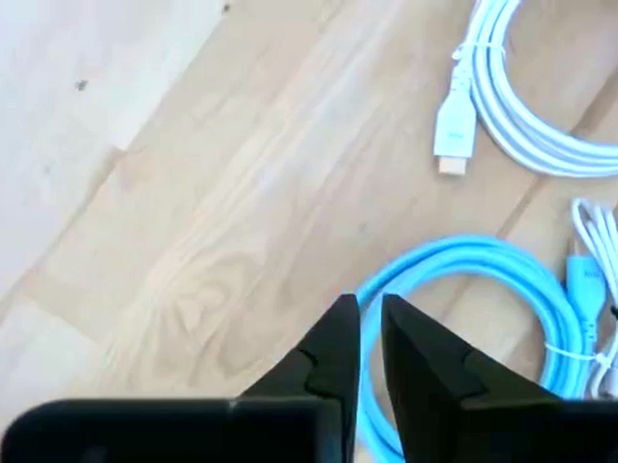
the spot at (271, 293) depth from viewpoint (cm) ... 22.7
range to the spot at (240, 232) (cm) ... 22.5
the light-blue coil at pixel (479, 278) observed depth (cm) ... 22.7
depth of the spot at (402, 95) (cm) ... 22.2
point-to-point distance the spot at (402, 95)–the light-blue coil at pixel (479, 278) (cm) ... 10.9
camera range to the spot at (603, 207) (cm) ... 21.8
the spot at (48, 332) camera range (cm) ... 22.7
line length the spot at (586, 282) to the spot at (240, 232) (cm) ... 18.7
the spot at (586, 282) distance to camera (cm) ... 21.4
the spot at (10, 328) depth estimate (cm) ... 22.7
